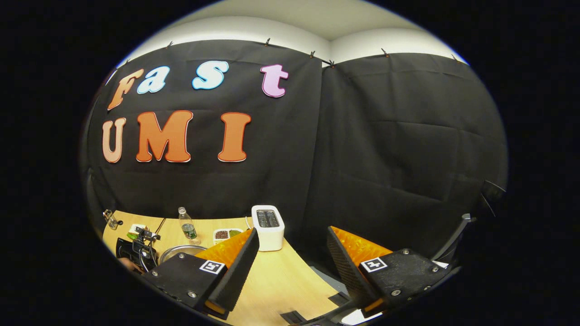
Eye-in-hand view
Of the surface at <248, 214> and the surface at <217, 145>, the camera is closer to the surface at <217, 145>.
Of the surface at <173, 156> and the surface at <205, 194>, the camera is closer to the surface at <173, 156>.
The surface at <374, 181> has a depth from the camera of 28.2 inches.
Measured in 3D, the distance from the surface at <173, 156> to the surface at <180, 86> is 17.8 inches.
The photo places the surface at <181, 103> at a depth of 21.3 inches.
